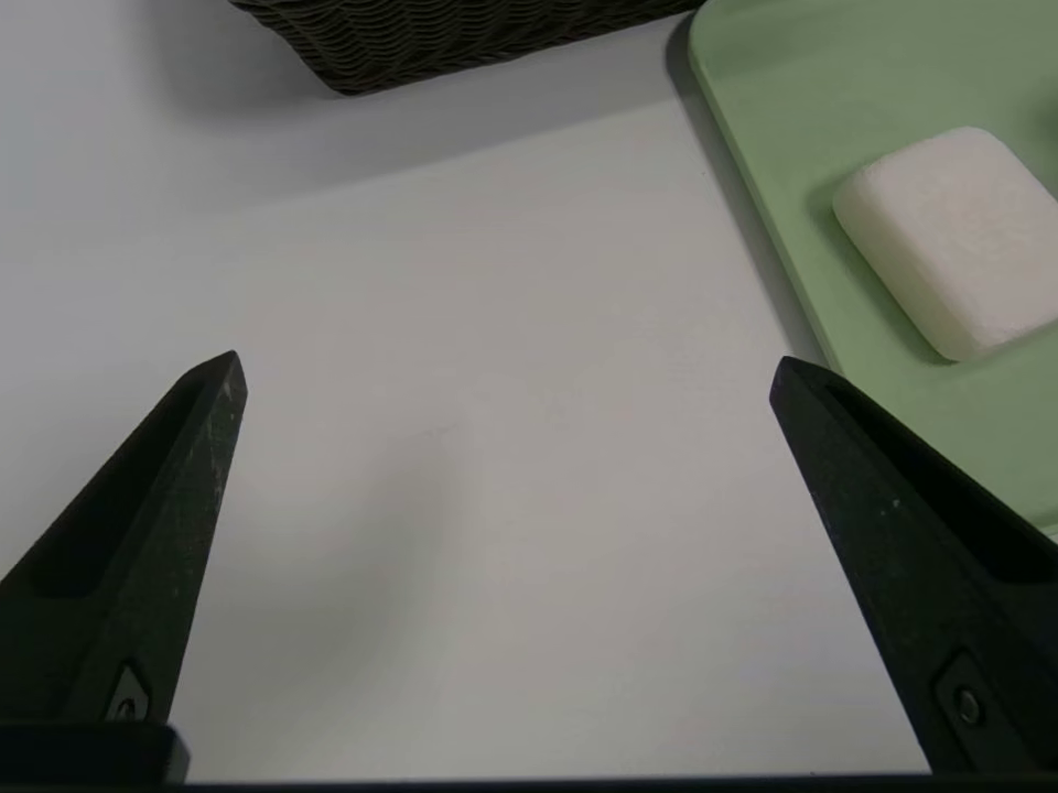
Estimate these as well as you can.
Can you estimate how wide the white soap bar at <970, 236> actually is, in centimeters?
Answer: 6.6
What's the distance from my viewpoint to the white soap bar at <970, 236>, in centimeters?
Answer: 25.9
